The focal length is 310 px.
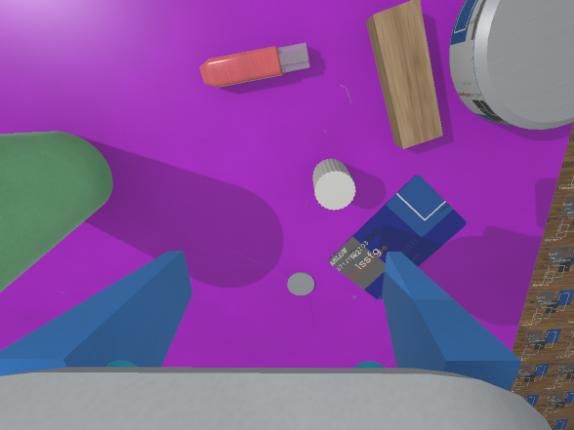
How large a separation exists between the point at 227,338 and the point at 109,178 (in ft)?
0.468

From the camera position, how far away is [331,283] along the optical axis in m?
0.228

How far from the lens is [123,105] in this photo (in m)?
0.187

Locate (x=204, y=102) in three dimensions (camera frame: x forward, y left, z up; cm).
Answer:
(18.4, 4.5, 6.4)

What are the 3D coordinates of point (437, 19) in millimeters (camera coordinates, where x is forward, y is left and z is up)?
(160, -82, 105)

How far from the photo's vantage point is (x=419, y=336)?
60 mm

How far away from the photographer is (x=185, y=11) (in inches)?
6.58

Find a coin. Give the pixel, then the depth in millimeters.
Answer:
(301,284), 226 millimeters

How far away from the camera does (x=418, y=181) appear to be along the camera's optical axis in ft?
0.636

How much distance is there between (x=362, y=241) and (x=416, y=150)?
0.070m

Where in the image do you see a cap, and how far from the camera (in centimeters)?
(333, 184), 16.8 centimeters

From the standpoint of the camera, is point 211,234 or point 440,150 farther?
point 211,234

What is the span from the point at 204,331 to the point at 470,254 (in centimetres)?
20.8

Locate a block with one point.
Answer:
[405, 73]

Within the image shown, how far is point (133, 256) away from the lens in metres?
0.226

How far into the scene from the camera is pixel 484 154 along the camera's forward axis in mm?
186

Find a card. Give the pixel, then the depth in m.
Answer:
[398,229], 0.208 m

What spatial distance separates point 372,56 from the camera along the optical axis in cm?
16.9

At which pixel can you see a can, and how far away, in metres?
[548, 48], 0.132 metres

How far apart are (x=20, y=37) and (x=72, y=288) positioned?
156 mm

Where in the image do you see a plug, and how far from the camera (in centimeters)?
[254, 64], 16.3 centimeters
